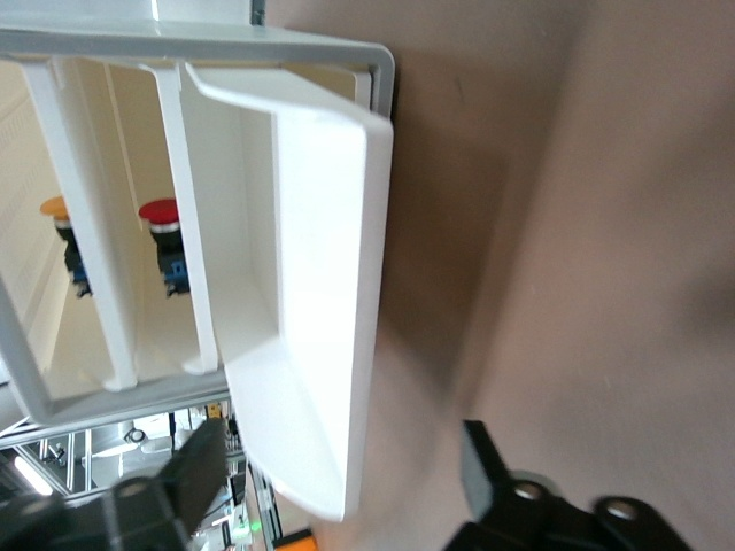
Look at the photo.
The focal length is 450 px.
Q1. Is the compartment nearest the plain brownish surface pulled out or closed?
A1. Pulled out

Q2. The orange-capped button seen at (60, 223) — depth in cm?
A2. 33.6 centimeters.

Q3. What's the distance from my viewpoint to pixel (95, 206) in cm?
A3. 30.7 centimeters.

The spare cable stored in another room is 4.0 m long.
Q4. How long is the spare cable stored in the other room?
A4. 4.0 m

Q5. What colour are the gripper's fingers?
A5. Black

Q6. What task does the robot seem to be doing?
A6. It seems to be handling push buttons kept in a white drawer unit.

